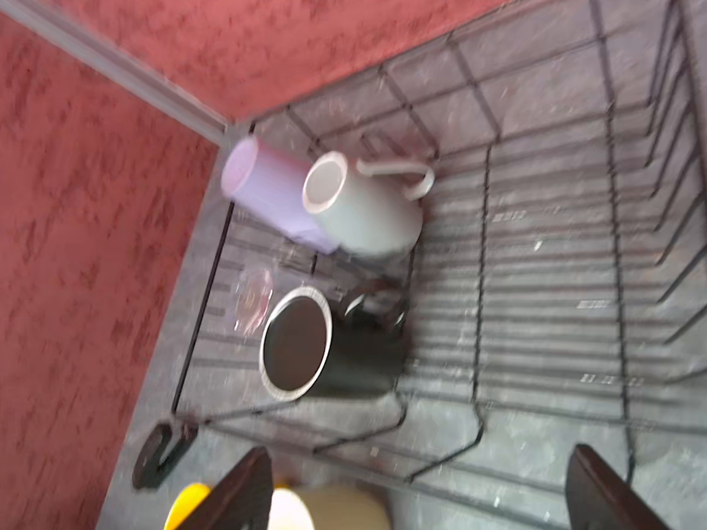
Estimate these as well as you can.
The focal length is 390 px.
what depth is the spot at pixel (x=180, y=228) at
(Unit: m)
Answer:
0.847 metres
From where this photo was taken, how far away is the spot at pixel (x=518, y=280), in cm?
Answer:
33.4 centimetres
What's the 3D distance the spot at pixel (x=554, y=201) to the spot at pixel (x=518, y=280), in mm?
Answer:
76 millimetres
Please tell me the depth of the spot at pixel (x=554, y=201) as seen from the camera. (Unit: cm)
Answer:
33.1 centimetres
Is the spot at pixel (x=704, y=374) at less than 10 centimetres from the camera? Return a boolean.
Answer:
false
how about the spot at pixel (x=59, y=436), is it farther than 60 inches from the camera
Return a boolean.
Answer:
false
